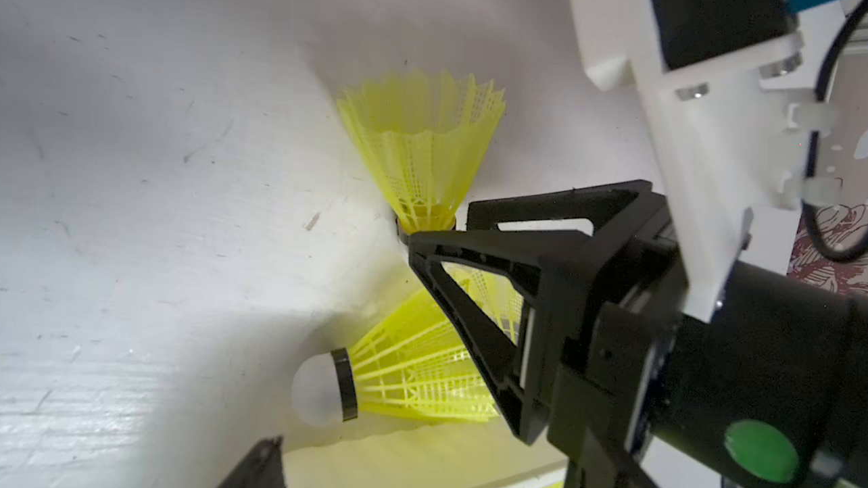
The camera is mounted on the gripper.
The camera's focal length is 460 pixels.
<question>Would the tool's pointing direction hit within 0.9 inches of the shuttlecock at [406, 372]?</question>
<answer>no</answer>
<question>How far forward along the gripper's axis does the shuttlecock at [406, 372] sit relative to the gripper's fingertips? I need it in inches. Tell me briefly.</question>
<answer>2.7 inches ahead.</answer>
